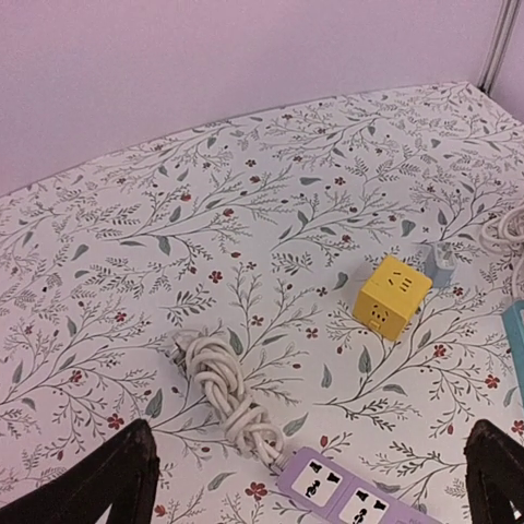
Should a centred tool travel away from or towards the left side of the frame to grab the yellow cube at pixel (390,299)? away from
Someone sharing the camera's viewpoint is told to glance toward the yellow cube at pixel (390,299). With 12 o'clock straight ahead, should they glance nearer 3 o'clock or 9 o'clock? 3 o'clock
